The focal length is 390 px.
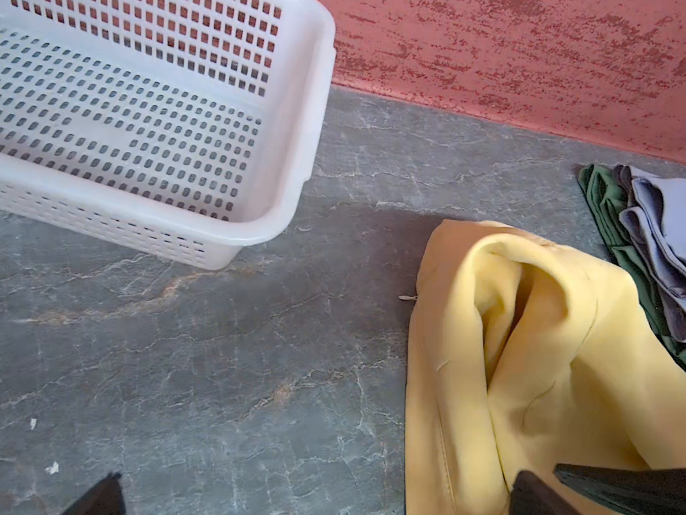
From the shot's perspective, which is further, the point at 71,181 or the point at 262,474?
the point at 262,474

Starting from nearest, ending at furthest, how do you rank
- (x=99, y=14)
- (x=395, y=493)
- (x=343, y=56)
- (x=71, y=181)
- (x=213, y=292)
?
(x=71, y=181)
(x=395, y=493)
(x=213, y=292)
(x=99, y=14)
(x=343, y=56)

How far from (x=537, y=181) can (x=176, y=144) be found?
1.430ft

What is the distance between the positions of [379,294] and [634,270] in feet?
1.050

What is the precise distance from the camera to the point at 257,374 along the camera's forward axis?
0.283 m

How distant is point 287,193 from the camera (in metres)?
0.240

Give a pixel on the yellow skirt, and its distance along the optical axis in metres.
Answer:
(546, 349), 0.244 metres

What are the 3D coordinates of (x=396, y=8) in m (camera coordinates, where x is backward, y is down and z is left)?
(-0.451, -0.259, -0.057)

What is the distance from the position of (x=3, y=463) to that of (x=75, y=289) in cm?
10.9

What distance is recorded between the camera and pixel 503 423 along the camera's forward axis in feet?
0.904

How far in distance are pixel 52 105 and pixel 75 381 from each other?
0.234 metres

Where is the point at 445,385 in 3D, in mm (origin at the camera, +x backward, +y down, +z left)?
(-251, 77, -64)

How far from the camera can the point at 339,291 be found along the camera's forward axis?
343 mm

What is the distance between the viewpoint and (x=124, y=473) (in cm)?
22.6

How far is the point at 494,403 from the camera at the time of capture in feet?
0.896

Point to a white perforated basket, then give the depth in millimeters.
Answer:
(321, 80), 305 millimeters

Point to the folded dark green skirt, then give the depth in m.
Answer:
(618, 240), 0.496 m

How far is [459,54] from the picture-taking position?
50.4 cm

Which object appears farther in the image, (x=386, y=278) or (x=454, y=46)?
(x=454, y=46)

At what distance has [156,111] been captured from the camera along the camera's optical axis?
0.365 m
